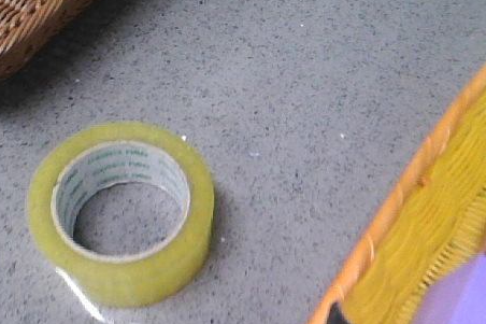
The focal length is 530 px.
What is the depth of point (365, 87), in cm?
41.4
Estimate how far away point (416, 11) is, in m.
0.449
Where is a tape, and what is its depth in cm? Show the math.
Location: (106, 155)
Edges: (61, 144), (193, 276)
Span in the image = √((193 − 61)² + (276 − 144)²) = 187 px
True span ≈ 11.5 cm
Depth = focal length × true span ÷ span in the image = 530 × 11.5 ÷ 187 = 32.6 cm
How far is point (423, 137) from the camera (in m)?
0.395
